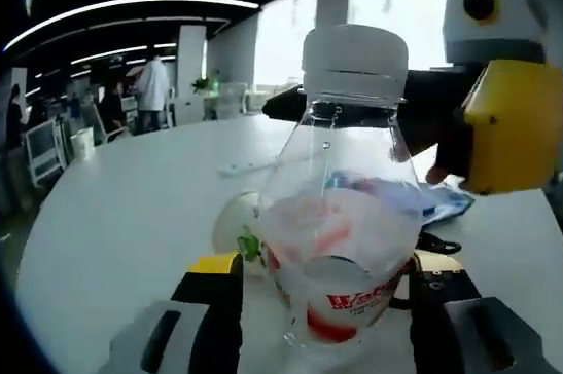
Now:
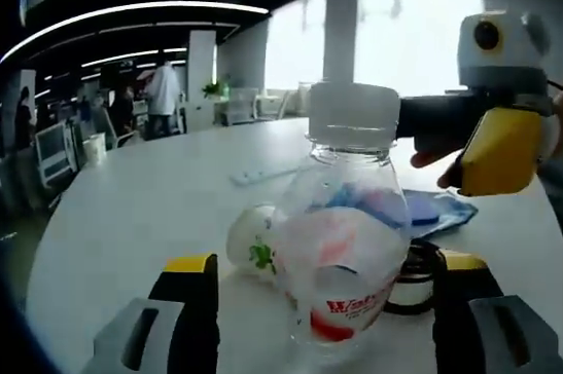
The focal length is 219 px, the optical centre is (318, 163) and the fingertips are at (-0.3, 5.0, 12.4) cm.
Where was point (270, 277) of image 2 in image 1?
[259, 271]
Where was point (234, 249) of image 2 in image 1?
[220, 241]
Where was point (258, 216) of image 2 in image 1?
[246, 205]
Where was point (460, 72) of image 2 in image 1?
[447, 48]
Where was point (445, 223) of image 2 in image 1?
[441, 214]
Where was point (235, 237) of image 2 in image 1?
[221, 229]
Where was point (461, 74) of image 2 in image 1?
[449, 49]
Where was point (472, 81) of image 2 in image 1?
[463, 56]
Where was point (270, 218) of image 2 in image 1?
[257, 207]
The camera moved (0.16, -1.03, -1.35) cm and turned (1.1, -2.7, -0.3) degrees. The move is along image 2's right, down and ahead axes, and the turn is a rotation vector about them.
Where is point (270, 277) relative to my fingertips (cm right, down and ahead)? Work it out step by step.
In image 1: (259, 271)
Lens distortion: too large to triangulate
Depth ~ 16.7 cm
Right of the camera ~ -4.2 cm
Down from the camera ~ 9.9 cm
From the fingertips = (right, down, depth) - fingertips = (-4.2, 9.9, 16.7) - (-0.3, 5.0, 12.4) = (-3.9, 4.9, 4.3) cm
Would the fingertips close on that exact spot? no
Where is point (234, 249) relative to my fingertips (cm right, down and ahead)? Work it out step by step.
In image 1: (220, 241)
Lens distortion: too large to triangulate
Depth ~ 17.5 cm
Right of the camera ~ -7.6 cm
Down from the camera ~ 7.7 cm
From the fingertips = (right, down, depth) - fingertips = (-7.6, 7.7, 17.5) - (-0.3, 5.0, 12.4) = (-7.3, 2.7, 5.1) cm
Would the fingertips close on that exact spot? no
